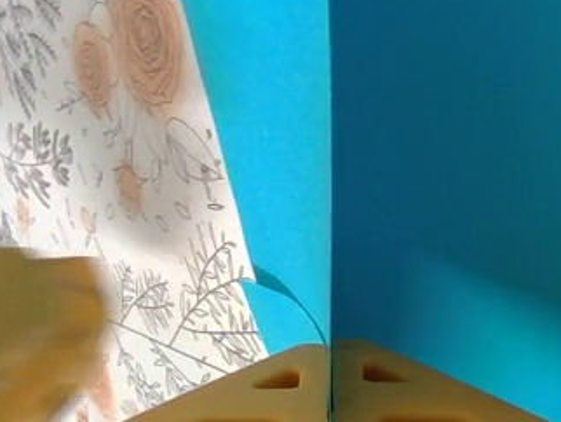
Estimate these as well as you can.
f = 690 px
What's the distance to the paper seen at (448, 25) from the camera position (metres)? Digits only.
0.091
